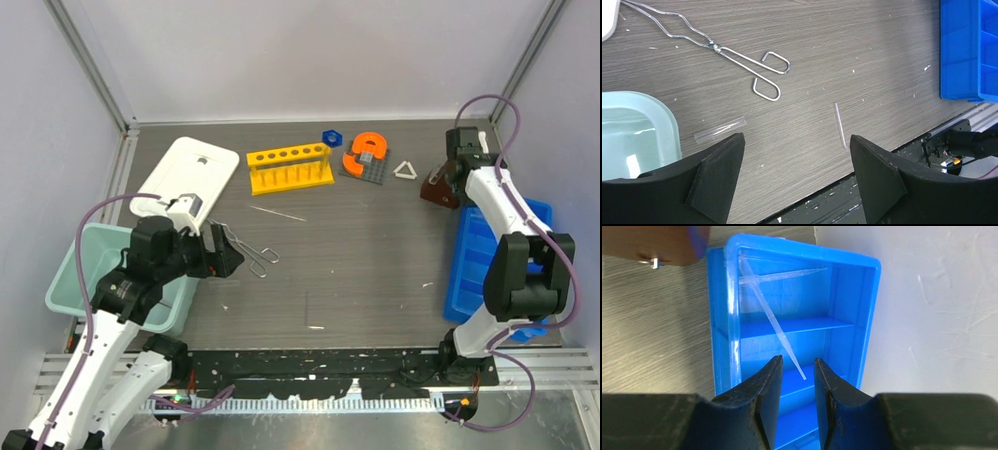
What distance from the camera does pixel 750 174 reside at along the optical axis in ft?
1.033

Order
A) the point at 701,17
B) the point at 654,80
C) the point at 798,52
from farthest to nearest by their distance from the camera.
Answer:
the point at 798,52 > the point at 701,17 > the point at 654,80

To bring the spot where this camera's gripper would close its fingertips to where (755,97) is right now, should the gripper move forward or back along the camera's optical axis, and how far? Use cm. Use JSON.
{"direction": "forward", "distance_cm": 17.2}

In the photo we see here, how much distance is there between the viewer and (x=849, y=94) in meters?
0.400

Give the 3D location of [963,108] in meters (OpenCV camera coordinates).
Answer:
(0.466, -0.013, 0.568)

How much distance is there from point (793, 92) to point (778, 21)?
4.84 inches

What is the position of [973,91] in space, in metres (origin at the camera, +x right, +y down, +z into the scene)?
(0.393, -0.047, 0.453)

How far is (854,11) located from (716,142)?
361mm

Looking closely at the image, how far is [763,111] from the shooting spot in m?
0.326

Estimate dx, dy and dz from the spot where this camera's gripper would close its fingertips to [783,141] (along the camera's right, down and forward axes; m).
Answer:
(-0.025, 0.031, 0.189)

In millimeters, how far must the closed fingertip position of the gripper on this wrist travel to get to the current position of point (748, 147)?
186

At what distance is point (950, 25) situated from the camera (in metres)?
0.505

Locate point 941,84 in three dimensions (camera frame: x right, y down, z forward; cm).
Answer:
(36.8, -7.3, 51.9)

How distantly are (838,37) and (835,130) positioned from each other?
0.182 metres

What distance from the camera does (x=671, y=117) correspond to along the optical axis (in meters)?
0.152

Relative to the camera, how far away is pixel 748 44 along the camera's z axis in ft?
1.048

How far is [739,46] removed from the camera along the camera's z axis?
12.32 inches

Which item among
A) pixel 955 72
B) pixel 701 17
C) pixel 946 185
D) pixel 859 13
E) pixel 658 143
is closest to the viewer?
pixel 946 185

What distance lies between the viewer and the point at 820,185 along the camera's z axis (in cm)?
36.6

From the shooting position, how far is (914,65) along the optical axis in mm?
484

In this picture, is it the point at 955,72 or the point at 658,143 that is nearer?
the point at 658,143

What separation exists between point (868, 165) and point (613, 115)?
22.6 cm

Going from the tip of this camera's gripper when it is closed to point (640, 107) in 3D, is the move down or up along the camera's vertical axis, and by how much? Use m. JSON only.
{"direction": "up", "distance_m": 0.022}

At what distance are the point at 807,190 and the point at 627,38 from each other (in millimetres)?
345

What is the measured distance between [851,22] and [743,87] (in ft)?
0.847

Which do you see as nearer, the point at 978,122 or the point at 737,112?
the point at 737,112

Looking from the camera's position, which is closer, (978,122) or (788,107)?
(788,107)
